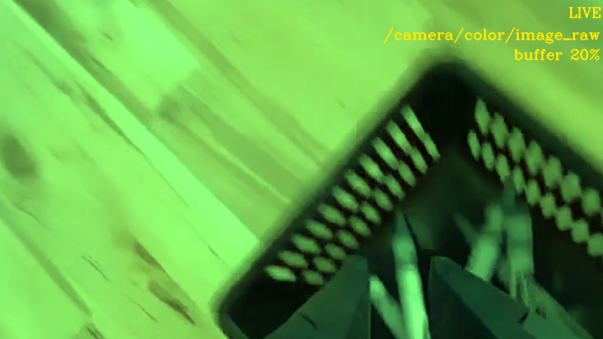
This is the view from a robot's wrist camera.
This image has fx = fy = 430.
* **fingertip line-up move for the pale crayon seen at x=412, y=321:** Right 7 mm and down 41 mm.
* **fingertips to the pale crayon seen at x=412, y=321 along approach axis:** 37 mm.
